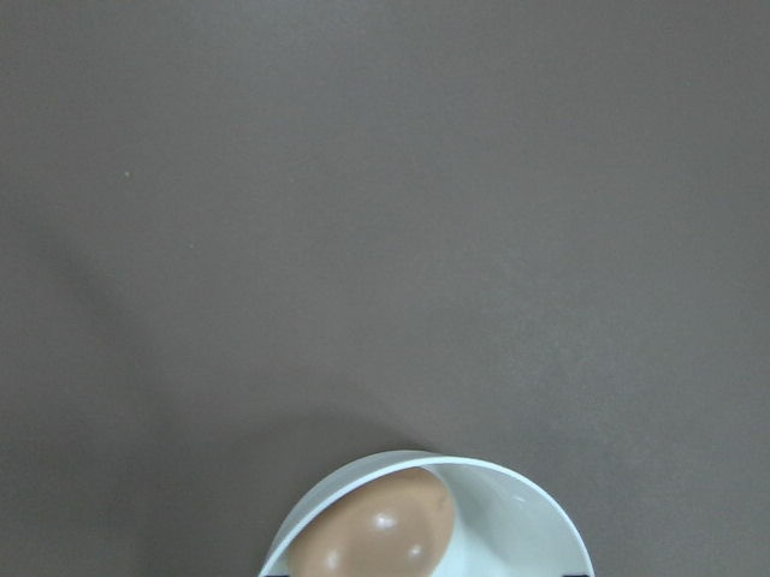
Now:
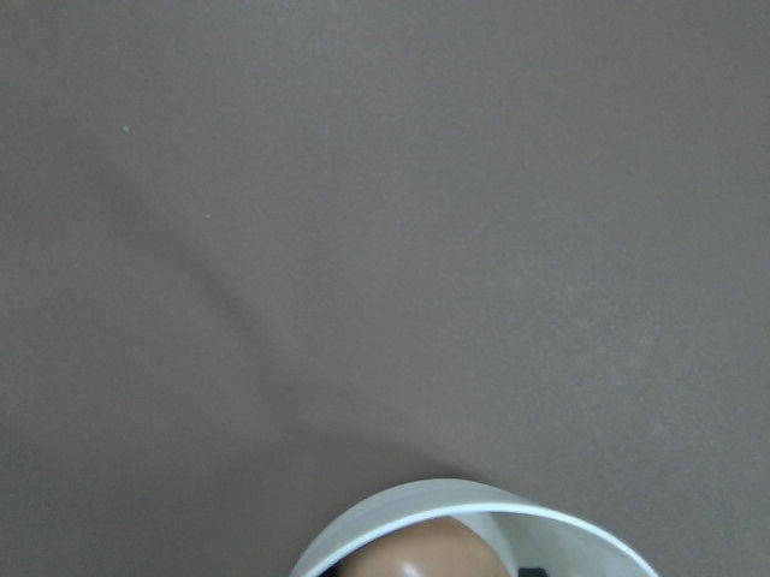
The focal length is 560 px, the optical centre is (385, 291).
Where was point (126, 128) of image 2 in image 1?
[127, 173]
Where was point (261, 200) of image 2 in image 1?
[242, 230]
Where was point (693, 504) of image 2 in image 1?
[604, 469]
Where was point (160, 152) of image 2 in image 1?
[156, 192]
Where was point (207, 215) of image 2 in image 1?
[197, 244]
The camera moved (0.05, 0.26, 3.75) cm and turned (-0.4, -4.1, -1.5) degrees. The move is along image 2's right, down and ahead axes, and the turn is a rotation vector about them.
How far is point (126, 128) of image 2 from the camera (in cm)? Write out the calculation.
Same point in image 1: (127, 173)
Lens distortion: small
With the camera's turn undone = (127, 173) rotated by (0.4, 4.1, 1.5) degrees = (177, 166)
Disparity in x = 177 - 126 = 51 px
Pixels from centre = 177 - 385 = -208 px
Depth = (focal length · move right - pixels from centre · move ahead) / disparity = (560 · 0.05 - (-208) · 3.75) / 51 = (28 - (-780)) / 51 = 808 / 51 = 15.8 cm
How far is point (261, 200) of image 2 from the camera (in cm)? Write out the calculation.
Same point in image 1: (242, 230)
Lens distortion: small
With the camera's turn undone = (242, 230) rotated by (0.4, 4.1, 1.5) degrees = (286, 224)
Disparity in x = 286 - 261 = 25 px
Pixels from centre = 286 - 385 = -99 px
Depth = (focal length · move right - pixels from centre · move ahead) / disparity = (560 · 0.05 - (-99) · 3.75) / 25 = (28 - (-371.25)) / 25 = 399.25 / 25 = 16.0 cm
